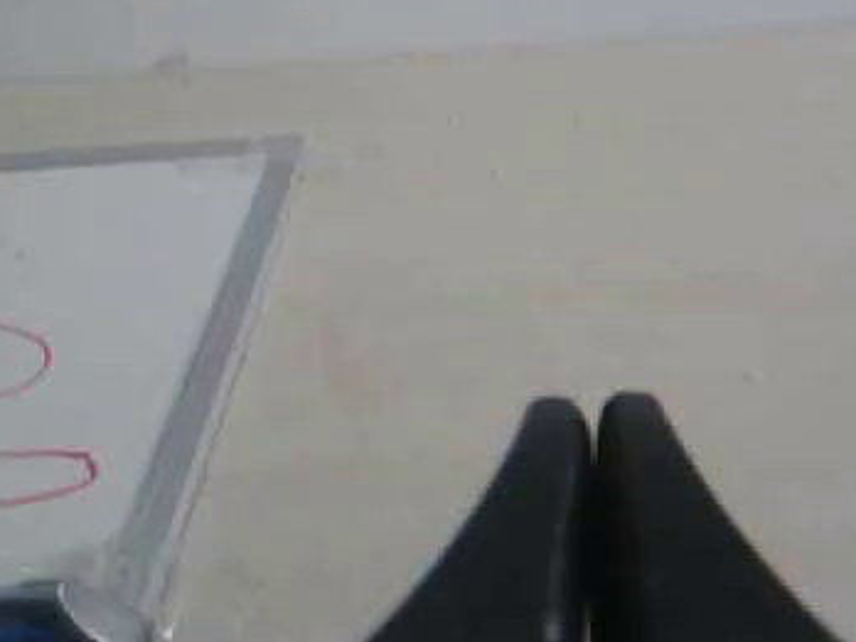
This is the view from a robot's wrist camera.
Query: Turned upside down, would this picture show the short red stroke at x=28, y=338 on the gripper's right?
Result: yes
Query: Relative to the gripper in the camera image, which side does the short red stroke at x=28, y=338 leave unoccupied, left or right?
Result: right
